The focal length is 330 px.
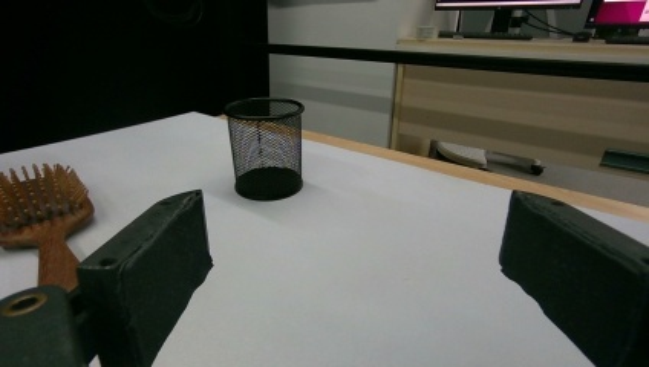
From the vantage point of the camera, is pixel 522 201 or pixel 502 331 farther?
pixel 502 331

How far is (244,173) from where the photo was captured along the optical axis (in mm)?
371

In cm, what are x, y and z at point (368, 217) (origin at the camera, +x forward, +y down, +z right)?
(34.6, 3.6, 4.6)

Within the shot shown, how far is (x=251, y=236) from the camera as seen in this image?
315 mm

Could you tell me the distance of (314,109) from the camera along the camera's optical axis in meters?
1.804

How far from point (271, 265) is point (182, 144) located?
0.353 meters

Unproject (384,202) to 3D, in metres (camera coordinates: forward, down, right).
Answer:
(0.376, 0.022, 0.069)

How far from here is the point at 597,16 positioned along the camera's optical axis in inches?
51.28

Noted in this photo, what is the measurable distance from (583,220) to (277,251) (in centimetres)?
24.6

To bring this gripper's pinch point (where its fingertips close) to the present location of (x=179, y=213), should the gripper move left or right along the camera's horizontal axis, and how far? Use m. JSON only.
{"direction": "left", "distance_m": 0.043}

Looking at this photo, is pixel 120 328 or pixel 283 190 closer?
pixel 120 328

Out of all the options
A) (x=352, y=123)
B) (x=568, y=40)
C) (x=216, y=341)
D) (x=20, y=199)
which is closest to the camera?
(x=216, y=341)

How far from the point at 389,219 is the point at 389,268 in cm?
7.7

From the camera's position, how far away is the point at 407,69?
4.803 feet

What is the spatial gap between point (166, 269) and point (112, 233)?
0.296 metres

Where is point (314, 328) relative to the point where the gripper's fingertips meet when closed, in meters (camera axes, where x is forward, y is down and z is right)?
(0.108, 0.090, -0.015)

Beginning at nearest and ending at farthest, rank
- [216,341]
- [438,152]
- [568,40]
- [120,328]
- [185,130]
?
[120,328], [216,341], [185,130], [568,40], [438,152]

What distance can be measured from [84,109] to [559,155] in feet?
5.301

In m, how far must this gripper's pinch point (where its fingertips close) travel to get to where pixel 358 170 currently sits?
0.345

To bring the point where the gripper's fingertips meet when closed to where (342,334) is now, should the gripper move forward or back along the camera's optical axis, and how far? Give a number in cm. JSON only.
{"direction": "forward", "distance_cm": 10.3}

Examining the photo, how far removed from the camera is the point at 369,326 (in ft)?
0.727

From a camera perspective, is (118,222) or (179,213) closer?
(179,213)

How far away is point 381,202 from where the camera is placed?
0.376m

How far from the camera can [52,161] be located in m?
0.471

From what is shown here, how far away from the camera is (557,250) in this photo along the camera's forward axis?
7.5 cm

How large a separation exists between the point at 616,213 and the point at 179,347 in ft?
1.552

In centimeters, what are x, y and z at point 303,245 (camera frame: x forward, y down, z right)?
(30.2, 5.7, -1.8)
